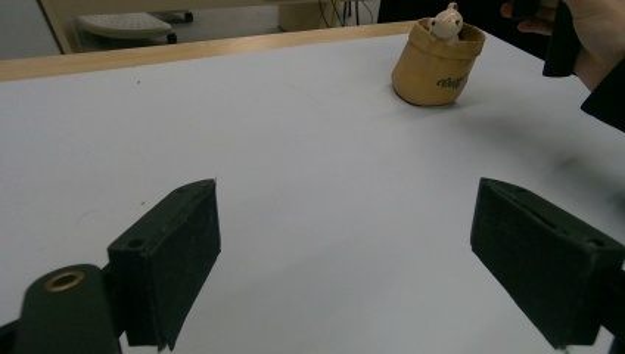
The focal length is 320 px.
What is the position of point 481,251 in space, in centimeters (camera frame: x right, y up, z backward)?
(5.0, -2.2, -9.4)

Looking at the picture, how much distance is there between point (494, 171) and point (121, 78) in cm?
39.1

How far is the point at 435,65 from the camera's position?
1.107 ft

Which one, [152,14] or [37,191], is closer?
[37,191]

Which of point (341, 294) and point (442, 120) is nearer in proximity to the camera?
point (341, 294)

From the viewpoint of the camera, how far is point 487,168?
30.3 cm

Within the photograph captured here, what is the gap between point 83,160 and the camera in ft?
0.825

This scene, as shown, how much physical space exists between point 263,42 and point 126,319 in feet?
1.573

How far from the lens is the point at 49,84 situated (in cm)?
31.7

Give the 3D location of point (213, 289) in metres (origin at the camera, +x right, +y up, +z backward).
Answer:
(-0.060, -0.067, -0.190)

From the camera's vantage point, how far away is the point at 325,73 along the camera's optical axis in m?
0.405

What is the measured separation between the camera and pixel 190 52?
43.9 cm

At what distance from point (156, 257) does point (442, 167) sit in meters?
0.279

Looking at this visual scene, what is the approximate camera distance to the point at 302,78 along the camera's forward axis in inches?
15.20

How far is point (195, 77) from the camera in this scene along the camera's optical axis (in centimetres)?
36.0

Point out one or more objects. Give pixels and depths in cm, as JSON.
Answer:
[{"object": "tan pouch-shaped holder", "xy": [437, 67], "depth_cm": 33.7}]

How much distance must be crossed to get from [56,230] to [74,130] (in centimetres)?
11.0

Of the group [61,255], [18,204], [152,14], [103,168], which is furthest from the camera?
[152,14]
